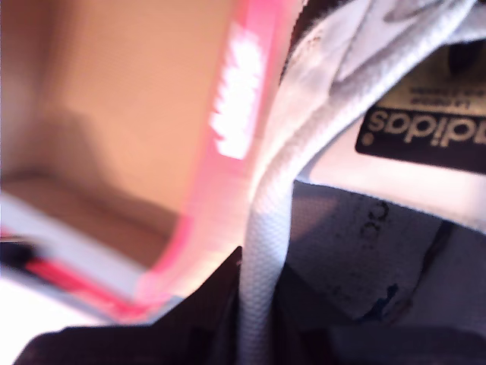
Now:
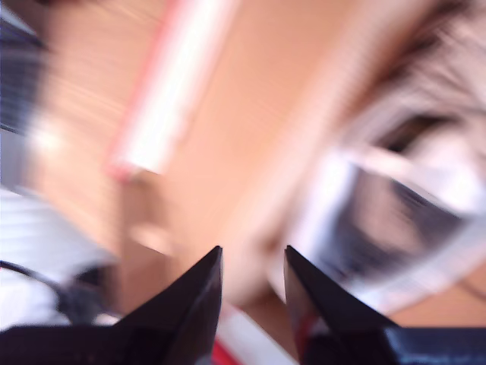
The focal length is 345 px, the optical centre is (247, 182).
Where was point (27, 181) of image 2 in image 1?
out of view
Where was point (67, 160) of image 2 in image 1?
out of view
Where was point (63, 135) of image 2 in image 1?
out of view
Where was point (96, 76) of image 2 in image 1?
out of view
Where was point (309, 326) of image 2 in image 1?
on the gripper
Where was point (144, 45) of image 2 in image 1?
out of view
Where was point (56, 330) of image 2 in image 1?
on the gripper
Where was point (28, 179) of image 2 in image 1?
out of view
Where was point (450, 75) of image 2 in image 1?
out of view
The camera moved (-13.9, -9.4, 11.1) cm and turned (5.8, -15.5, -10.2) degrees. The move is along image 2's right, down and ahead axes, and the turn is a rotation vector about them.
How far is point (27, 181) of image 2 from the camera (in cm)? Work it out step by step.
In image 1: out of view, so can't triangulate
Depth ~ 51.7 cm
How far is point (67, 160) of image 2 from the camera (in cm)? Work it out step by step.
In image 1: out of view, so can't triangulate
Depth ~ 46.4 cm
